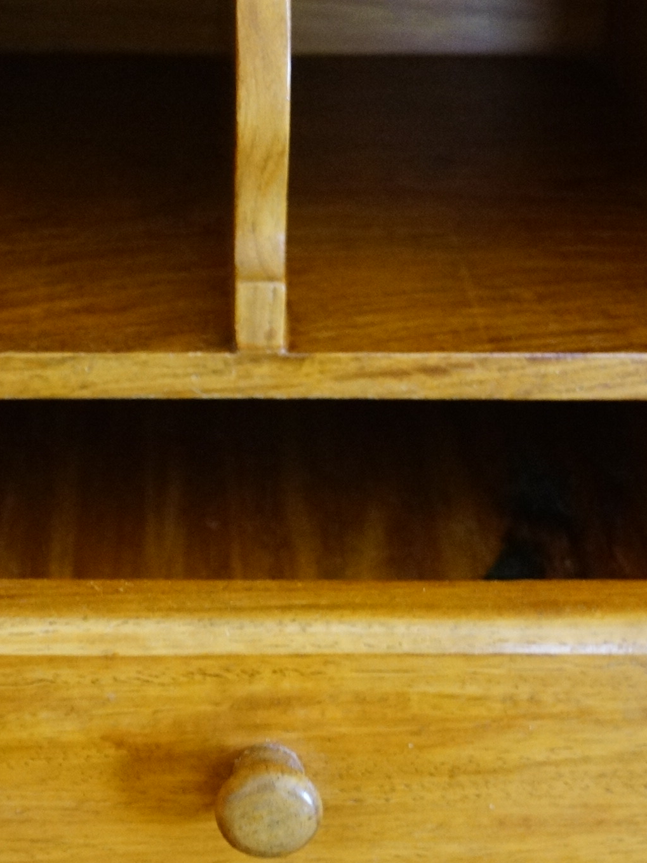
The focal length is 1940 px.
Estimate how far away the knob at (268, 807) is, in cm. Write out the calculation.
Endpoints: (268, 742), (268, 857)
True span ≈ 3.2 cm
Span in the image = 857 − 742 = 115 px
Distance = focal length × true span ÷ span in the image = 1940 × 3.2 ÷ 115 = 54.0 cm
